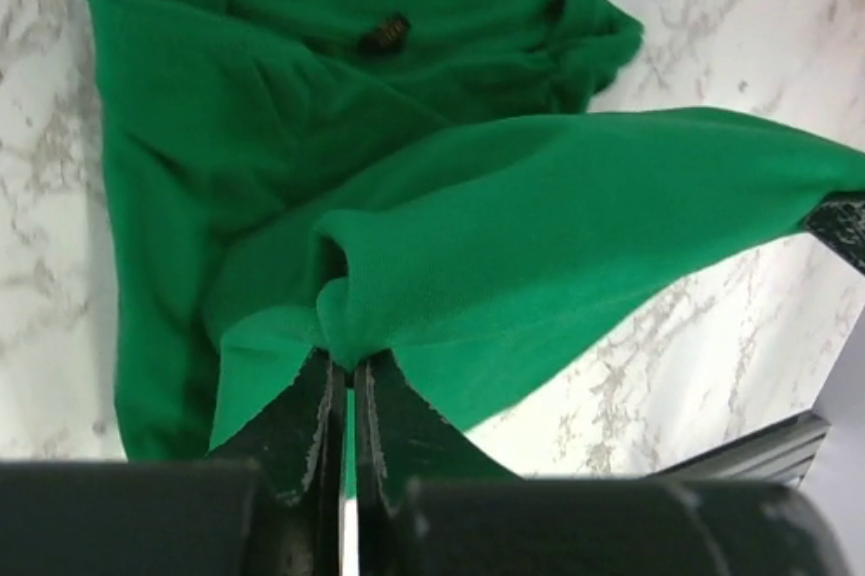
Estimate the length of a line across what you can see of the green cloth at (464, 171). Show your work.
Actual size ≈ 23.9 cm
Edges: (107, 195), (843, 146)
Apparent size = √((843 - 107)² + (195 - 146)²) = 738 px
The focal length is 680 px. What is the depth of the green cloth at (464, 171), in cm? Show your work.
Distance = focal length × actual size / apparent size = 680 × 23.9 / 738 = 22.0 cm
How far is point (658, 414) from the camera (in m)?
0.504
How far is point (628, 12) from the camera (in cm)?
30.8
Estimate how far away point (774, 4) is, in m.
0.362
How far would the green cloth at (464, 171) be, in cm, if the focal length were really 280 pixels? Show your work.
Distance = focal length × actual size / apparent size = 280 × 23.9 / 738 = 9.1 cm
